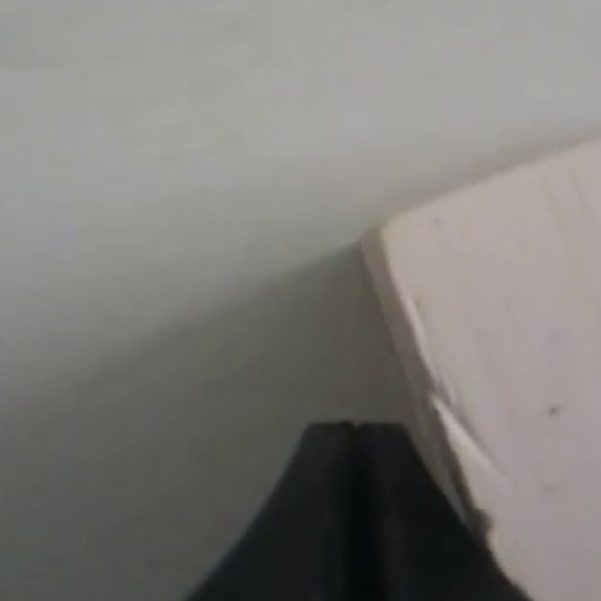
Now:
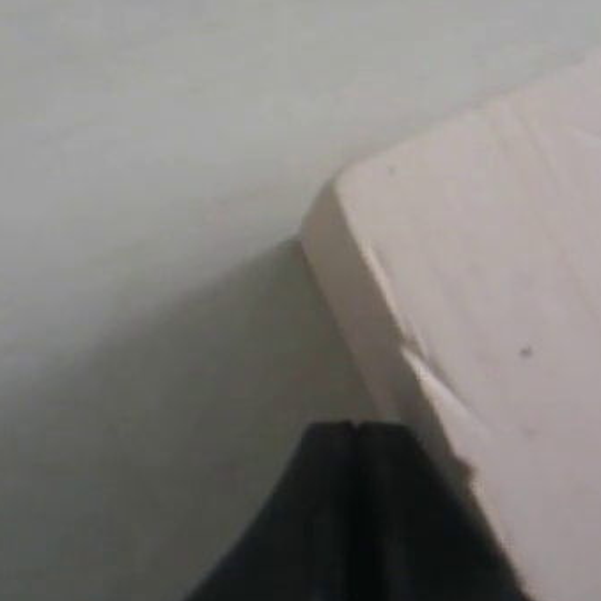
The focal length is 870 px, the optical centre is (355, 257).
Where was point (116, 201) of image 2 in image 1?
[397, 148]
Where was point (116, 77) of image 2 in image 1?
[409, 28]
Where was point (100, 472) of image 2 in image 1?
[358, 402]
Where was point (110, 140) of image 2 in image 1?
[398, 90]
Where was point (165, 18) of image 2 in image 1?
out of view
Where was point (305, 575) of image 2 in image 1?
on the gripper
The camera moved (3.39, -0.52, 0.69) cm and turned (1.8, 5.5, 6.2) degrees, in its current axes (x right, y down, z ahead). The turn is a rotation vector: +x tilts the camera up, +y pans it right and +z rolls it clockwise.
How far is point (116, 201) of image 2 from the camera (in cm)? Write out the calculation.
In image 1: (397, 148)
Lens distortion: small
With the camera's turn undone = (397, 148) rotated by (-1.8, -5.5, -6.2) degrees = (303, 176)
Disparity in x = 303 − 116 = 187 px
Pixels from centre = 303 − 355 = -52 px
Depth = (focal length × move right − pixels from centre × move ahead) / disparity = (870 × 3.39 − (-52) × 0.69) / 187 = (2949.3 − (-35.88)) / 187 = 2985.18 / 187 = 16.0 cm
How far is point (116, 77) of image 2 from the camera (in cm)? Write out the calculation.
In image 1: (409, 28)
Lens distortion: small
With the camera's turn undone = (409, 28) rotated by (-1.8, -5.5, -6.2) degrees = (302, 57)
Disparity in x = 302 − 116 = 186 px
Pixels from centre = 302 − 355 = -53 px
Depth = (focal length × move right − pixels from centre × move ahead) / disparity = (870 × 3.39 − (-53) × 0.69) / 186 = (2949.3 − (-36.57)) / 186 = 2985.87 / 186 = 16.1 cm
